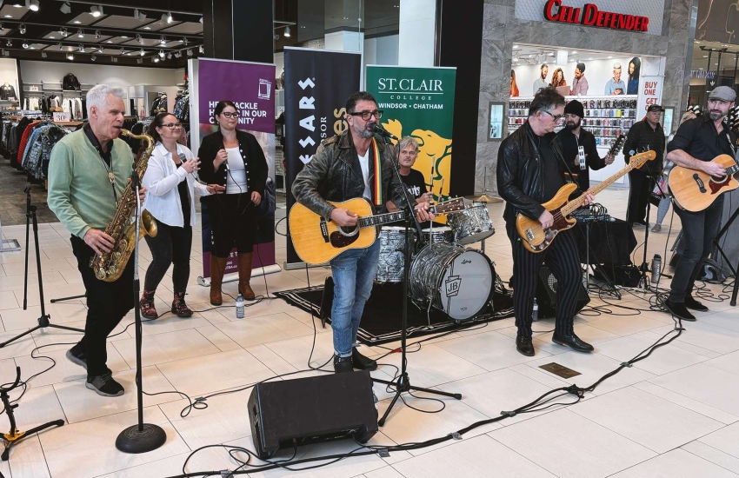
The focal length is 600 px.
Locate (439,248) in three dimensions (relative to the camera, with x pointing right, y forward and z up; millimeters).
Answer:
(565, 4863, -74)

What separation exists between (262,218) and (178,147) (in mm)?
1306

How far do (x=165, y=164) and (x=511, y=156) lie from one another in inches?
104

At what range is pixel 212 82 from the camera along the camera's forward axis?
5.54 meters

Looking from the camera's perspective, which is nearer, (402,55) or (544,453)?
(544,453)

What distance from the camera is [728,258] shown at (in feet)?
21.4

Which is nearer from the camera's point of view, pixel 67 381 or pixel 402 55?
pixel 67 381

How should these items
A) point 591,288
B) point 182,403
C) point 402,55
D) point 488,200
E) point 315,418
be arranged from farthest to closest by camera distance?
point 402,55, point 591,288, point 488,200, point 182,403, point 315,418

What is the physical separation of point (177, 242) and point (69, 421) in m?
1.89

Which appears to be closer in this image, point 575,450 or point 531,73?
point 575,450

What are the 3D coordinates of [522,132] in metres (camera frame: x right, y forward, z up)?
(1.03, 4.05, 0.72)

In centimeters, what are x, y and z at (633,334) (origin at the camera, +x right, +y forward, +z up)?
(210, 479, -76)

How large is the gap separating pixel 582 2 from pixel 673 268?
749 centimetres

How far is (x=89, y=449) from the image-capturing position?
9.69 ft

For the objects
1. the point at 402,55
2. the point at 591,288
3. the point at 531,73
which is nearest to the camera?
the point at 591,288

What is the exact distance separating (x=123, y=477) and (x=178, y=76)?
1120cm

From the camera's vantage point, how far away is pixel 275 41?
7242 millimetres

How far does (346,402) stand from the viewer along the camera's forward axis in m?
2.93

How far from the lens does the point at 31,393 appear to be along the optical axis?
3555mm

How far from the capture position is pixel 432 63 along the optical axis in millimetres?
9578

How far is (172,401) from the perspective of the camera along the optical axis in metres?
3.48

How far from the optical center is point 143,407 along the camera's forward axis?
11.2 ft

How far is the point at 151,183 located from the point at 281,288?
71.1 inches
